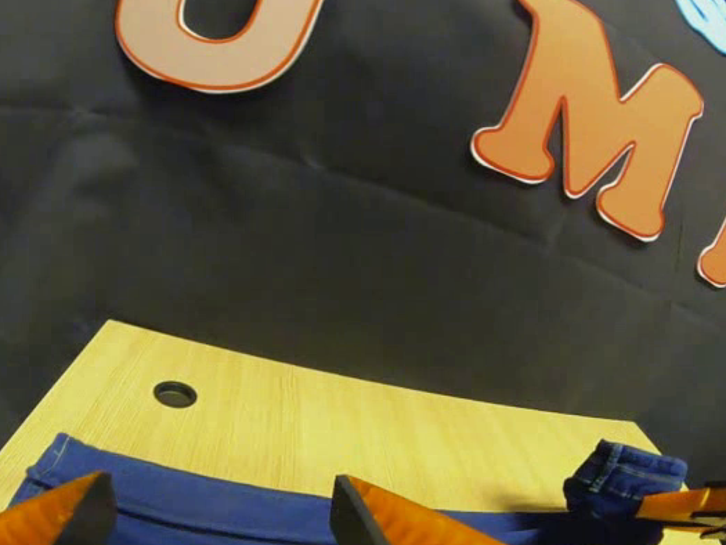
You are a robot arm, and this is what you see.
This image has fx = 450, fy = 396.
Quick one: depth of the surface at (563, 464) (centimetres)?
66.3 centimetres
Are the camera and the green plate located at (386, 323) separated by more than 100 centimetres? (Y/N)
I'd need a view that shows the green plate, and this one doesn't.
